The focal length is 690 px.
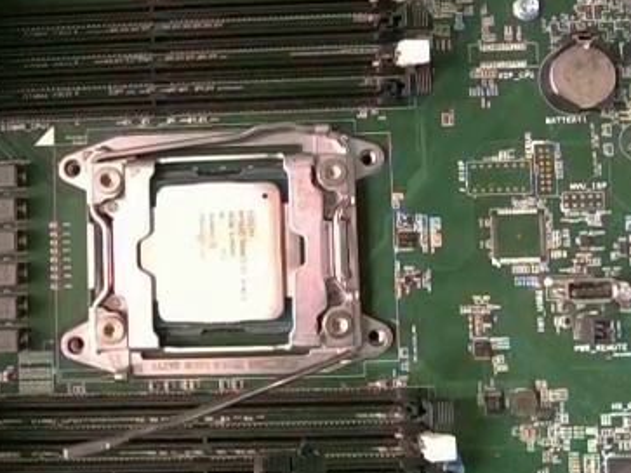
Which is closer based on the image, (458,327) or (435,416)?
(435,416)

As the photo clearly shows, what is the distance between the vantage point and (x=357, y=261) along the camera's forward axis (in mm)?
215

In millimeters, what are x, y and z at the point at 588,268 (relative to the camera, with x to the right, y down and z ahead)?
(84, 10, 225)

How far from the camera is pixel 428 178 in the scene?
221 mm

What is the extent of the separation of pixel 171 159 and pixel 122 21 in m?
0.05

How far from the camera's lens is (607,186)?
225 millimetres

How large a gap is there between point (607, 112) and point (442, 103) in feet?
0.17

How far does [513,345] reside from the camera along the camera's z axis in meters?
0.22

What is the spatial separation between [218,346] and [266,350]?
0.58 inches

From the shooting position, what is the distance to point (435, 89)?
0.22 m

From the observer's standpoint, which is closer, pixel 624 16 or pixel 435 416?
pixel 435 416

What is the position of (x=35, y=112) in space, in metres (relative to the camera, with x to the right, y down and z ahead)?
(-0.089, -0.039, 0.209)

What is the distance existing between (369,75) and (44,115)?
0.342 feet

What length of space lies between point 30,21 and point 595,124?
0.18 meters

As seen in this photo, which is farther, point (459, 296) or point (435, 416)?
point (459, 296)

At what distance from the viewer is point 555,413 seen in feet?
0.73

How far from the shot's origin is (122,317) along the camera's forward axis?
21.1 cm

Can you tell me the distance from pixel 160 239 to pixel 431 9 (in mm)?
113

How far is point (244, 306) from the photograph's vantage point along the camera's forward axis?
0.21 meters

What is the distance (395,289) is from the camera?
0.723ft

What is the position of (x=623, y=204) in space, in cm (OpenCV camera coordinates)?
(9.5, -1.1, 22.6)
